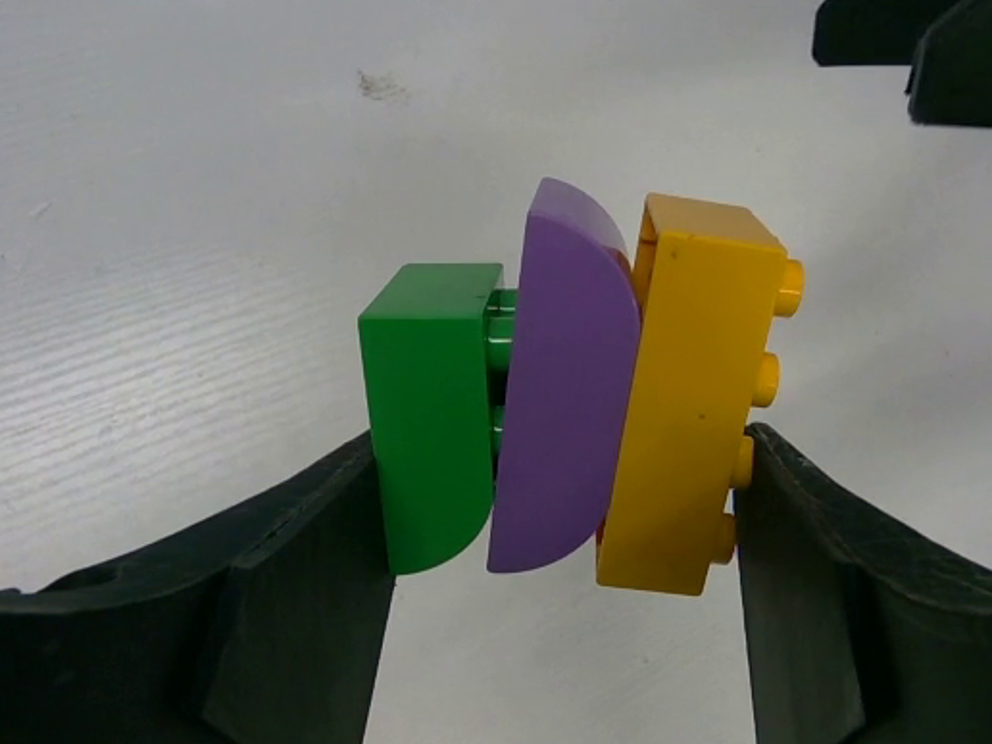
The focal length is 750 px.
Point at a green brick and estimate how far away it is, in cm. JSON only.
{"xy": [437, 329], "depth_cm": 11.1}
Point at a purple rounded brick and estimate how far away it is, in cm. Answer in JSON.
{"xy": [579, 316], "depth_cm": 11.0}
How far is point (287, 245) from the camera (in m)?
0.294
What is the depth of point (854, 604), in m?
0.075
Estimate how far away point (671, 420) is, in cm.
11.5
